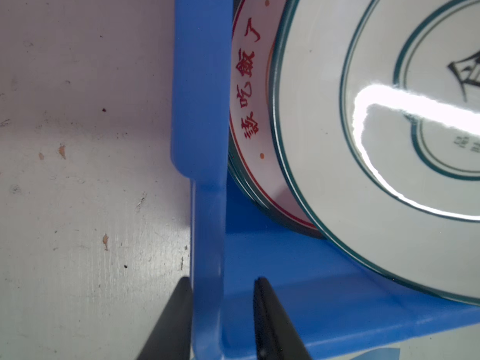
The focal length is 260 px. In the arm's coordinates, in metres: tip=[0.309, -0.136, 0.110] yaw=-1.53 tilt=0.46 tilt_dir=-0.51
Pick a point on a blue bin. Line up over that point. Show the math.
Blue bin: at (351, 310)
Going straight down, the gripper lands at: (219, 291)
Offset right in the image ≈ 0.070 m
Offset up in the image ≈ -0.028 m
Image right, in the arm's axes = (cos(yaw), sin(yaw)) = (cos(-1.53), sin(-1.53)) = (0.041, -0.999)
Image up, in the arm's axes = (-sin(yaw), cos(yaw)) = (0.999, 0.041)
Move = offset right × image right + offset up × image up = 0.070 × (0.041, -0.999) + (-0.028) × (0.999, 0.041) = (-0.025, -0.071) m
Goal = tip + move = (0.309, -0.136) + (-0.025, -0.071) = (0.284, -0.207) m
Distance to move = √((-0.025)² + (-0.071)²) = 0.075 m
Lined up to begin with (within 0.02 m)? 0.075 ≥ 0.02, so no
